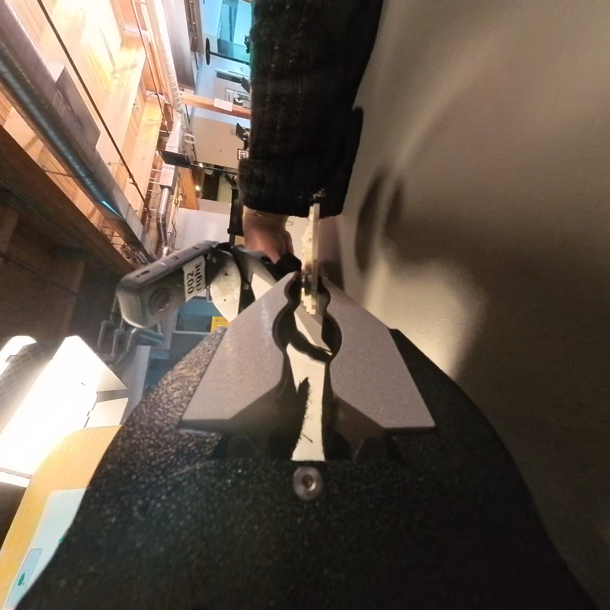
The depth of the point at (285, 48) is 0.186 metres.
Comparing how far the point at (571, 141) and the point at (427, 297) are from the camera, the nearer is the point at (571, 141).
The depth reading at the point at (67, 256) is 3.660 metres.
